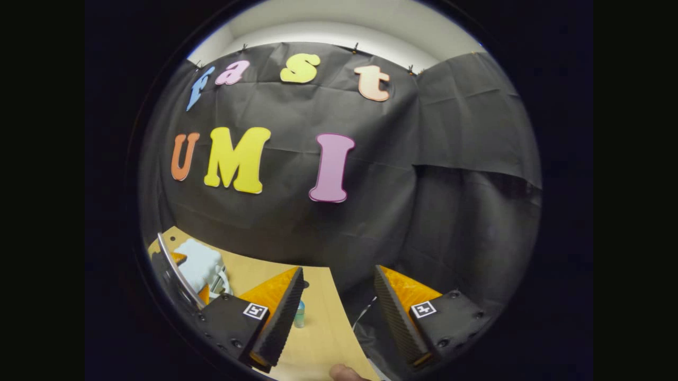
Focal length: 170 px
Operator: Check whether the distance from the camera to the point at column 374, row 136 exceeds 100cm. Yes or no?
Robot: No
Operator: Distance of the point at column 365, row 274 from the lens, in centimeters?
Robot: It's roughly 77.3cm from the lens.
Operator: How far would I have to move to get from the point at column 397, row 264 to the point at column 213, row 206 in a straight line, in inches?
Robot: Somewhere around 38.5in.
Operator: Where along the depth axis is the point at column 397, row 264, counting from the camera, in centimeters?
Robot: It's roughly 78.8cm from the lens.
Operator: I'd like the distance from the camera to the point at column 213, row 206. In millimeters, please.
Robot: Roughly 599mm.
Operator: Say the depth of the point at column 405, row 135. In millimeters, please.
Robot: It's roughly 768mm from the lens.
